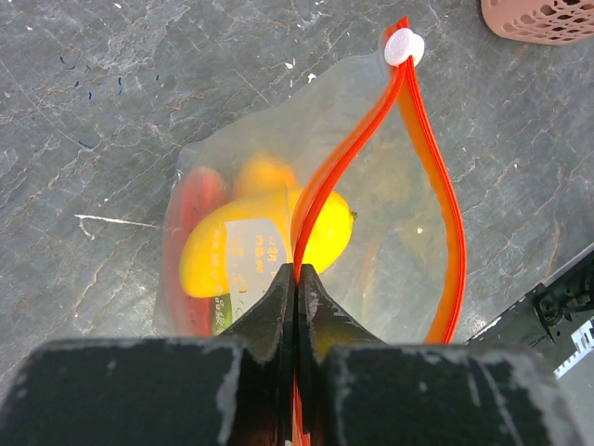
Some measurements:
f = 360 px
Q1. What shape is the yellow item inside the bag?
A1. A rounded, elongated oval

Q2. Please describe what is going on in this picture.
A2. A black gripper reaches in from the bottom, its fingers next to the orange-edged opening of a see-through bag. Inside the bag are yellow, red and orange items that look like produce. Part of a pinkish perforated container shows in the top right corner, and part of a black object is at the right edge.

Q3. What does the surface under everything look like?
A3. Dark grey, stone-like and scuffed

Q4. Depth reading at the yellow oblong fruit near <223, 255> (mm)? Just the number.
A4. 243

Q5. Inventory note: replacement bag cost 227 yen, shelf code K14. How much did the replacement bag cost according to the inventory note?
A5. The replacement bag cost 227 yen.

